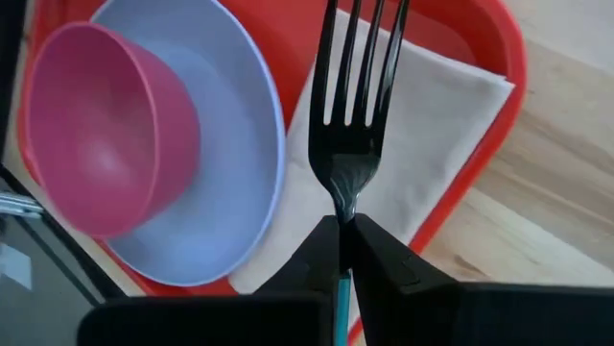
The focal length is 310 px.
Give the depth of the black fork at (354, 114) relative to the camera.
It's roughly 102 millimetres from the lens.
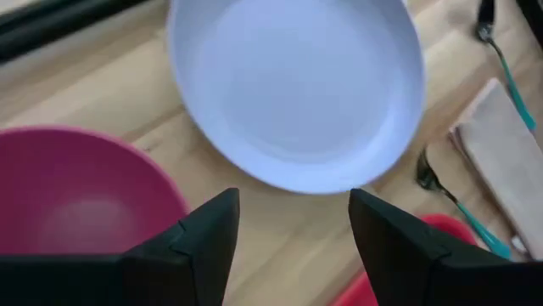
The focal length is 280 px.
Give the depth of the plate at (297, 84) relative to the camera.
It's roughly 281 millimetres from the lens.
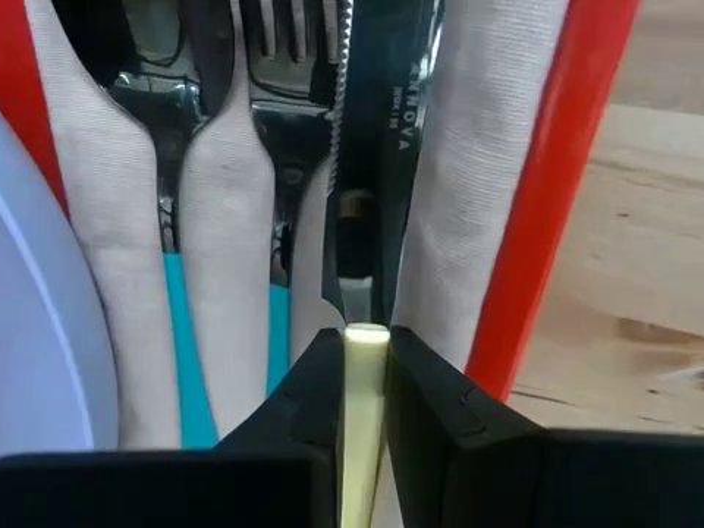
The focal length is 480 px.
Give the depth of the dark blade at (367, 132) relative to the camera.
It's roughly 95 millimetres from the lens.
